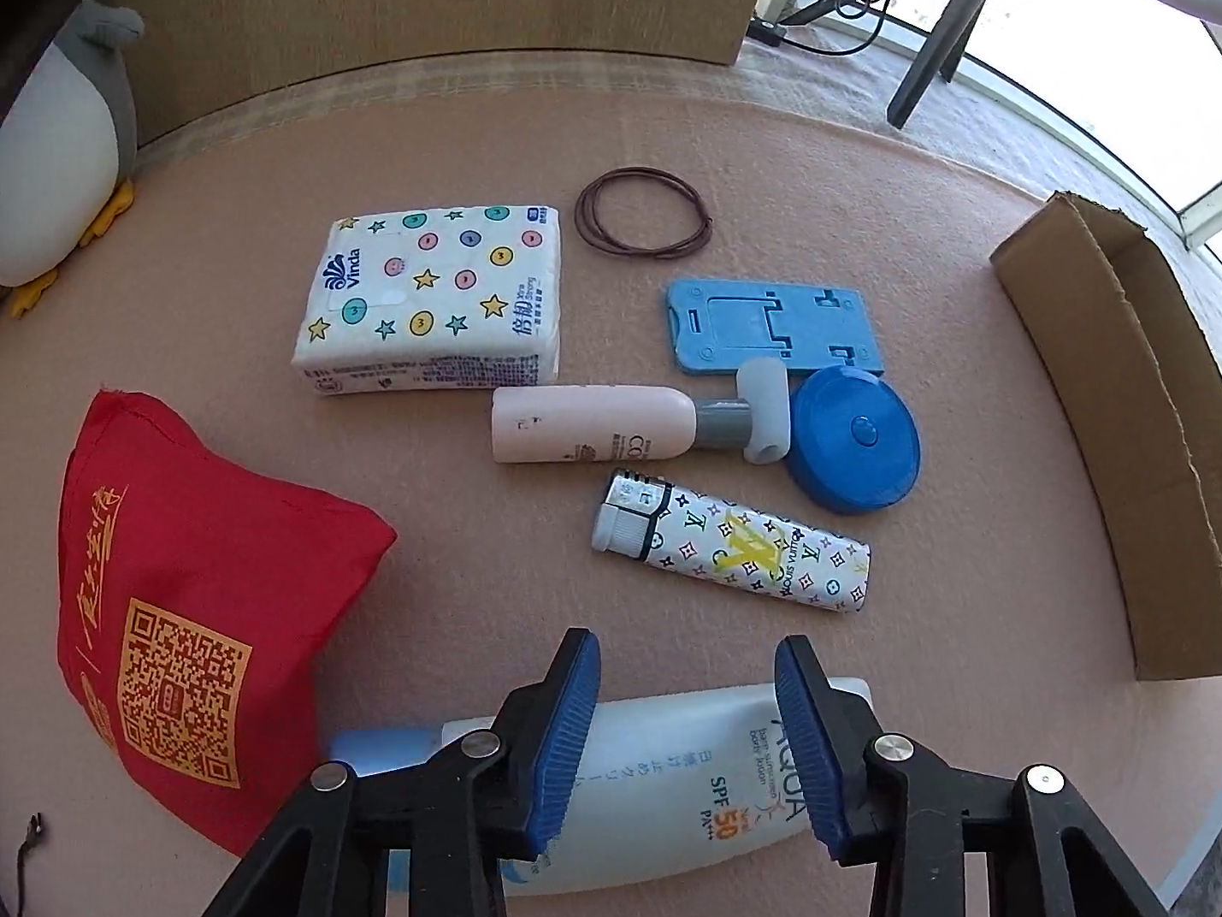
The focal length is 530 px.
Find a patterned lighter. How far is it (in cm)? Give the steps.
Location: (658, 523)
Edge pixels: (723, 584), (746, 507)
Apparent span = √((746 − 723)² + (584 − 507)²) = 80 px
Actual span ≈ 2.2 cm
Depth = focal length × actual span / apparent span = 530 × 2.2 / 80 = 14.6 cm
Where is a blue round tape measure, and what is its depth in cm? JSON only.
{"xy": [853, 458], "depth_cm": 15.8}
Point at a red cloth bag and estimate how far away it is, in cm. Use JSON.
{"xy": [249, 593], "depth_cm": 8.2}
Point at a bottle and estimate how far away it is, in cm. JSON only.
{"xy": [534, 423], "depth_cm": 12.7}
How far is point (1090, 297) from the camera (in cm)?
18.0
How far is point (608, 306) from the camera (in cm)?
16.3
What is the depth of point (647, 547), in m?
0.137
